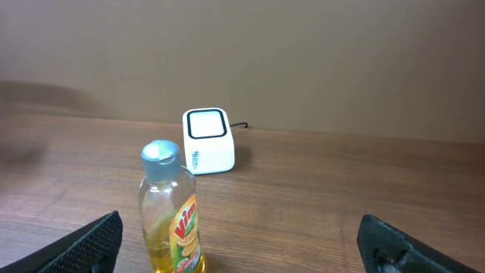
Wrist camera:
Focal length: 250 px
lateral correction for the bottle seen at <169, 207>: Left.
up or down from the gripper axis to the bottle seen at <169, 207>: Down.
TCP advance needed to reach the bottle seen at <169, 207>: 0.092 m.
